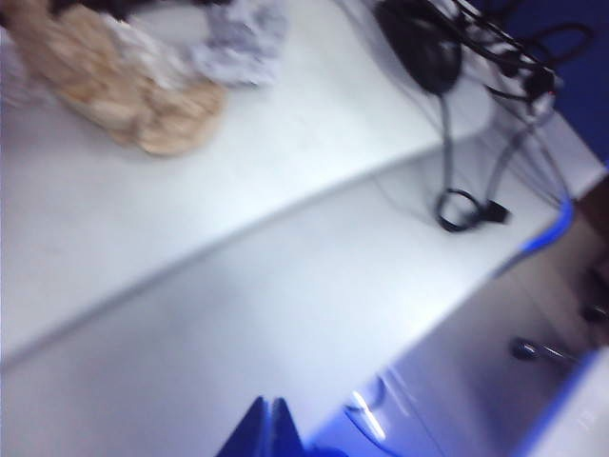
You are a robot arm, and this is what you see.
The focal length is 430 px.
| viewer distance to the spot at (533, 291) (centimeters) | 147 |
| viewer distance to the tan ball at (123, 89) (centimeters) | 24 |
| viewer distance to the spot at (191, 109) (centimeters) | 29 |
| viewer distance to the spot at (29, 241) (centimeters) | 24 |
